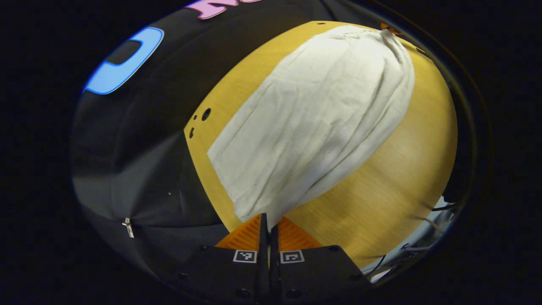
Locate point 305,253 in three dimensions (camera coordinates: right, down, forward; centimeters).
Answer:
(2.2, 7.1, 6.3)

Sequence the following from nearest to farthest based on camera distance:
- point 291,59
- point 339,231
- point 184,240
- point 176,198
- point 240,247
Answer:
point 240,247 → point 339,231 → point 291,59 → point 184,240 → point 176,198

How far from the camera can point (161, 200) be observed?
0.447m

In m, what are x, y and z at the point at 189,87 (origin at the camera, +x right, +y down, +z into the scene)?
(-0.323, -0.309, 0.407)

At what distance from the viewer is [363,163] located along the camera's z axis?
0.149 metres

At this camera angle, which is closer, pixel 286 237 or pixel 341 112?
pixel 286 237

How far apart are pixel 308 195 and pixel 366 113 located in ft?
0.528

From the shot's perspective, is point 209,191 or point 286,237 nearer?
point 286,237

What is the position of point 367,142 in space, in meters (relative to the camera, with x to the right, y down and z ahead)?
(0.128, -0.018, 0.146)

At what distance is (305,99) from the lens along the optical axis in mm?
225

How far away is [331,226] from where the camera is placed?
14.4cm

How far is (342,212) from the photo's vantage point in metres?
0.145

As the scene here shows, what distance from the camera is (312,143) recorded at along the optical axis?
193mm

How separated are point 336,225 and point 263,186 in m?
0.130

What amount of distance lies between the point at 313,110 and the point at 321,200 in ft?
0.529

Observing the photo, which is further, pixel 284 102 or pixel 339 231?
pixel 284 102

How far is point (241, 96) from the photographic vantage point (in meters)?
0.364

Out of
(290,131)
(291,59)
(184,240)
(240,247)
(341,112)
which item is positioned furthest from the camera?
(184,240)

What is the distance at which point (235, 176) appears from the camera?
0.867 ft

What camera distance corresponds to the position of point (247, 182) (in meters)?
0.240

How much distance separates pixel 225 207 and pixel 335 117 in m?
0.283

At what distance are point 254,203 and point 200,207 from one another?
450 mm

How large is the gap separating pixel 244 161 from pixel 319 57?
0.346 m
